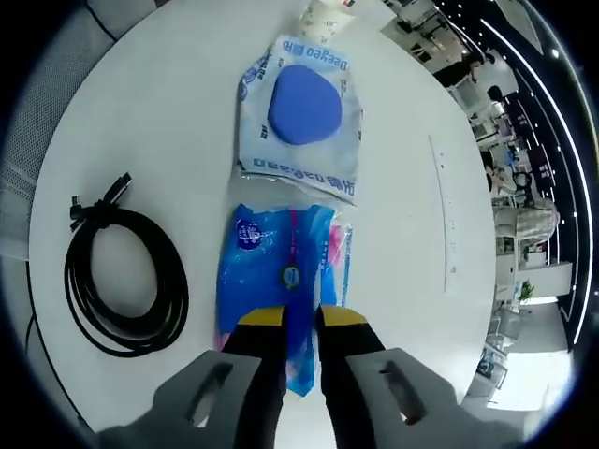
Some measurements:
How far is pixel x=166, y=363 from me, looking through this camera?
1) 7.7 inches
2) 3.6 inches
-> 2
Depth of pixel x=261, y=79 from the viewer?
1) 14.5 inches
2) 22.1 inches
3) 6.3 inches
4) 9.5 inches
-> 3
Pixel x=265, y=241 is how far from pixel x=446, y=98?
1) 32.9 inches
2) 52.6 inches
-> 1
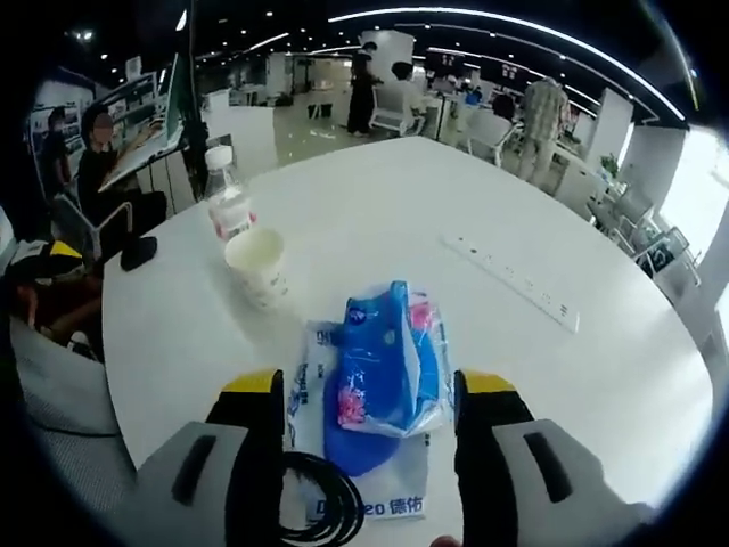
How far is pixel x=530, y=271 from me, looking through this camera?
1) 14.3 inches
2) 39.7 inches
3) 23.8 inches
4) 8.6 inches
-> 1
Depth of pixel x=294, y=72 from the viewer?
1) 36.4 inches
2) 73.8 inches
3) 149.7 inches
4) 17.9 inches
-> 3
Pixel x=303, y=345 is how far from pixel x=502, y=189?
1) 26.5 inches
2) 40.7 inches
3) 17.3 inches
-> 1
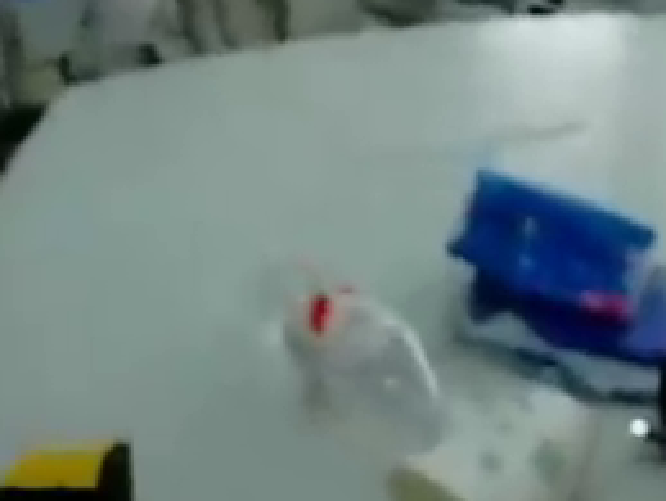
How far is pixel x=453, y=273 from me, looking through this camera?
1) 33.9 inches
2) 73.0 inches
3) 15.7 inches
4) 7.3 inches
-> 3
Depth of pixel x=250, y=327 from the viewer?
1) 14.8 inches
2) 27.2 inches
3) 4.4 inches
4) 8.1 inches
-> 1
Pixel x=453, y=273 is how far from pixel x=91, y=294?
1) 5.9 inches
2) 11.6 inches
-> 2
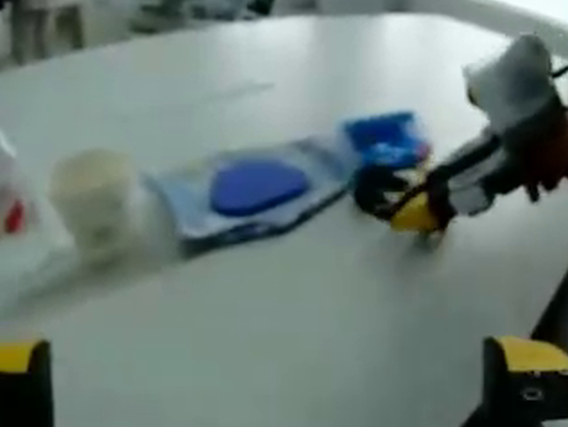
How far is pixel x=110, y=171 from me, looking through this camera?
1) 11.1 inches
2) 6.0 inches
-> 1
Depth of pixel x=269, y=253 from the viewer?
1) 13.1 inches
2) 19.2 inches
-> 1
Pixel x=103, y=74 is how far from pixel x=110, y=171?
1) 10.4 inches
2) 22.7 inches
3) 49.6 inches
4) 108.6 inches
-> 2
